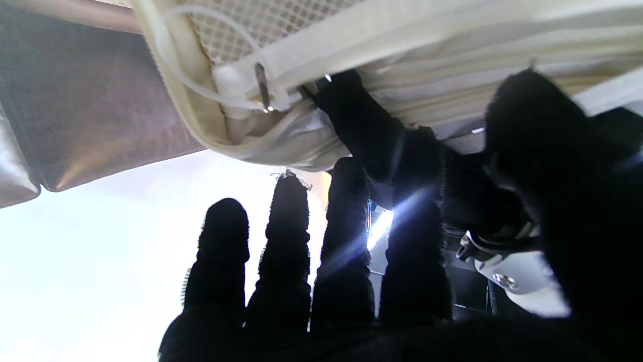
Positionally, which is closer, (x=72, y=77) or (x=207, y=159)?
(x=72, y=77)

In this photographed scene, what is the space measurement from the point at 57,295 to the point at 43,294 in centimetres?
1.3

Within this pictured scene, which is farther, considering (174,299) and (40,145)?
(174,299)

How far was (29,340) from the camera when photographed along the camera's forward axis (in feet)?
0.919

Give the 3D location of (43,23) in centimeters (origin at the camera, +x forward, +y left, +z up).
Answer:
(29.9, 31.0, 17.5)

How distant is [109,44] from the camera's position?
35.7 cm

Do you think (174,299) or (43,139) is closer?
(43,139)

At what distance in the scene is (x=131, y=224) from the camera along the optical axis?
374 mm

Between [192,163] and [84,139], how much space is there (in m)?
0.153

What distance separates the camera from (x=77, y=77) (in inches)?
12.74

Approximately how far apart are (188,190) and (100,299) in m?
0.185

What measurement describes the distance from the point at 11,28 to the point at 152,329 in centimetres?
40.2

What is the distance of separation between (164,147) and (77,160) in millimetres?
114

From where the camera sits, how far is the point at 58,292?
0.302m

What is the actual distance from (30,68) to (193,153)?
215 millimetres

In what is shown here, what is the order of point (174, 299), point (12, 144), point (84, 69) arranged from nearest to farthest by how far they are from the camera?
point (12, 144) → point (84, 69) → point (174, 299)

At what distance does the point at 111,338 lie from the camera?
349 mm

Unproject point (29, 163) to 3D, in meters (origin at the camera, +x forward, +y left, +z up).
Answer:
(0.279, 0.303, 0.017)

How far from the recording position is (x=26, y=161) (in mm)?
278

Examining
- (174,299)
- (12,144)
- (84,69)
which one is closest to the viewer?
(12,144)

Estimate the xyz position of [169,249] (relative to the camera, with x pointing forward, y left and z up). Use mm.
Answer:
(422, 236, -107)

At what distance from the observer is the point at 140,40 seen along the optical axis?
1.298 ft

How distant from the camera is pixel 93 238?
13.11 inches
